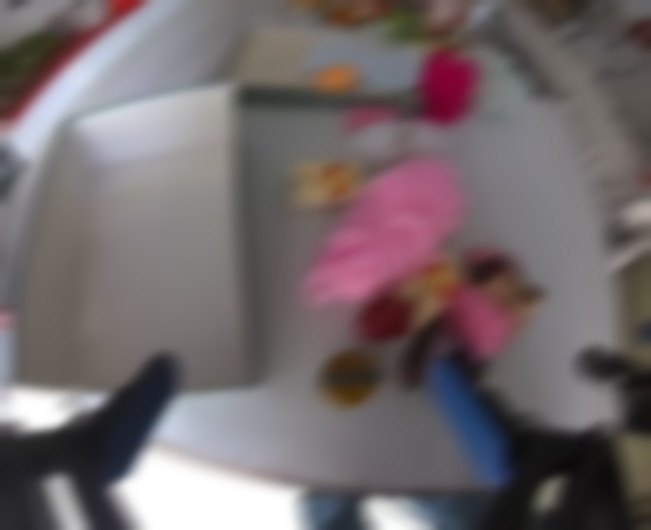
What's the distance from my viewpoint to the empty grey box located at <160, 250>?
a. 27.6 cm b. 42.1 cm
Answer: a. 27.6 cm
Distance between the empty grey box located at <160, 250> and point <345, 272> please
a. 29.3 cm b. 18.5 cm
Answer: b. 18.5 cm
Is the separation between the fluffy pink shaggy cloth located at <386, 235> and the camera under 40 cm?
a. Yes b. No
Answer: a. Yes
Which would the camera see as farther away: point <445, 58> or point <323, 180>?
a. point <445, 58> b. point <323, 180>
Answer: a. point <445, 58>
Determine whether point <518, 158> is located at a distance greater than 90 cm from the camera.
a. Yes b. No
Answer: b. No
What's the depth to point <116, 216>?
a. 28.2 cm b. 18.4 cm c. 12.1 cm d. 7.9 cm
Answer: a. 28.2 cm
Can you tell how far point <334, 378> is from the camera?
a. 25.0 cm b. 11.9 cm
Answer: a. 25.0 cm
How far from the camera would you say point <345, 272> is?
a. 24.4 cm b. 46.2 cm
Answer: a. 24.4 cm
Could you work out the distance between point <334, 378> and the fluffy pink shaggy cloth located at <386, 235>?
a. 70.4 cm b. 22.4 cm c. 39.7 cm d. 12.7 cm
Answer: d. 12.7 cm
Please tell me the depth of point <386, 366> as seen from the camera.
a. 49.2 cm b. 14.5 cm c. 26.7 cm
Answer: c. 26.7 cm
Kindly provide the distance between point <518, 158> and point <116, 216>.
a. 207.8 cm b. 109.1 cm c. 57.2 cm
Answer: c. 57.2 cm
